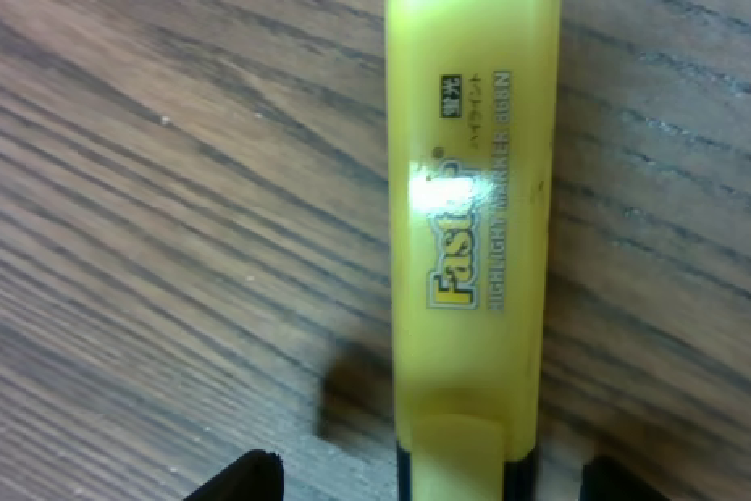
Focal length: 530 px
Determine whether the yellow highlighter seen at <469, 47> is within 29 millimetres of the end-effector fingertips. True or false?
Answer: False
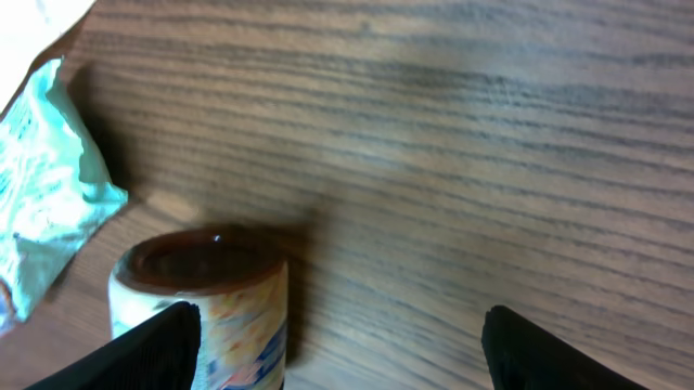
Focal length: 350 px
Determine whether the green packet seen at <61, 198> is within 80 millimetres of the end-effector fingertips. True or false?
Answer: False
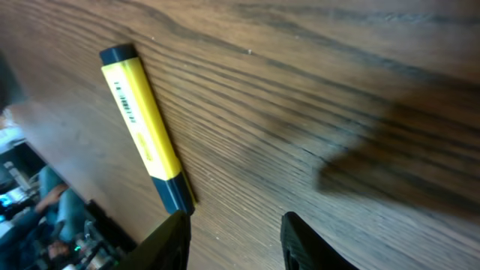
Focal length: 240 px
Determine whether the yellow highlighter seen at <122, 68> is within 200 millimetres of the end-effector fingertips. True or false?
Answer: True
